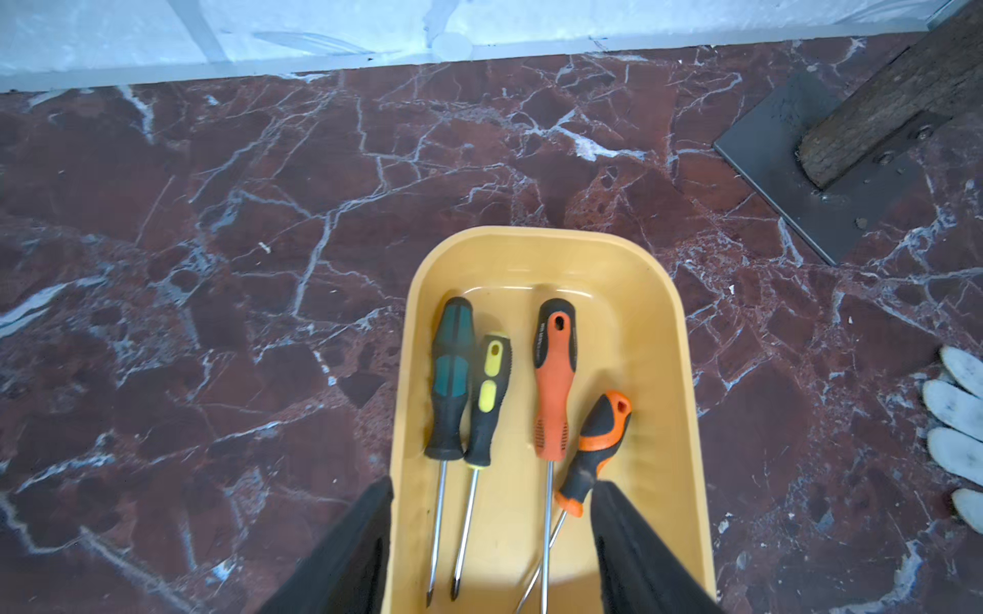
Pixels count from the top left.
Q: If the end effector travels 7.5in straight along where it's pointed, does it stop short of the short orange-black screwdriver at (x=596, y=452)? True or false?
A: false
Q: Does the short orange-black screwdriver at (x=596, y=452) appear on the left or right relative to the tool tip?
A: right
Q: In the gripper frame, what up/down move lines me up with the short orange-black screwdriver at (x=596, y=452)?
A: 3.7in down
